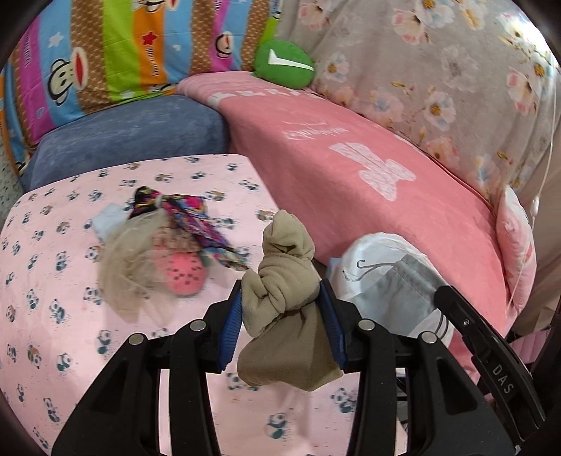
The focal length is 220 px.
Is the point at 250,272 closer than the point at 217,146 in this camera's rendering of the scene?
Yes

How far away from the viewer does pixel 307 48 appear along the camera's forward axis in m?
0.94

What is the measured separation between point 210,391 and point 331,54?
1.34 metres

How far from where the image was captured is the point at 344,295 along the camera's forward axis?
278mm

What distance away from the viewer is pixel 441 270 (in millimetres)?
347

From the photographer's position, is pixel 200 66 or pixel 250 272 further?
pixel 200 66

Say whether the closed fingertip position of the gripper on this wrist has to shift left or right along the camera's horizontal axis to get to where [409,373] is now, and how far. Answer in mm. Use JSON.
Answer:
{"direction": "right", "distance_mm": 49}

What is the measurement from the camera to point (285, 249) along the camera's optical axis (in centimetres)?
13.0

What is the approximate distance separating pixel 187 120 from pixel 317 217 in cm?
53.3

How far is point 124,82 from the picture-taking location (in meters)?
0.55

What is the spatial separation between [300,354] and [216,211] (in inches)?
11.39

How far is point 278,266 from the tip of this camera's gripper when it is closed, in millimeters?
16

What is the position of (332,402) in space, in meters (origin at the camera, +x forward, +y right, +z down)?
(0.185, 0.060, 0.203)

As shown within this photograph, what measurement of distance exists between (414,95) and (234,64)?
0.91 meters

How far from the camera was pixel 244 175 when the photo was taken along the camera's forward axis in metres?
0.43

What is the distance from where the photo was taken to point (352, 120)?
0.82 m

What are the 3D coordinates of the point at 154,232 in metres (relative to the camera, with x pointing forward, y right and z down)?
(0.218, -0.146, 0.005)

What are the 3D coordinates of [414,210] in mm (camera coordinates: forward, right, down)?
(439, 313, -40)

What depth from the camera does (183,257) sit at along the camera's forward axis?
0.23 meters

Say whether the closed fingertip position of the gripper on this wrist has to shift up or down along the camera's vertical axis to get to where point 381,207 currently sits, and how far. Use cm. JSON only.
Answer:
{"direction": "up", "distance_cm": 7.8}

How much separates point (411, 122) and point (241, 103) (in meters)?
0.77

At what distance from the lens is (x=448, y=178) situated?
0.70 meters

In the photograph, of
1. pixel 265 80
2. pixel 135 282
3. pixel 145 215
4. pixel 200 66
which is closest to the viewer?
pixel 135 282

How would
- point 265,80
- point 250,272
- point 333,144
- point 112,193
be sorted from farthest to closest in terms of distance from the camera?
point 265,80, point 333,144, point 112,193, point 250,272

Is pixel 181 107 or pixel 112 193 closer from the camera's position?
pixel 112 193

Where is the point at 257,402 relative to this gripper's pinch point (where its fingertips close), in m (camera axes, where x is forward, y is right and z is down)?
(0.043, -0.025, 0.152)

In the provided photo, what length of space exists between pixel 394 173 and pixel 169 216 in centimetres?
57.2
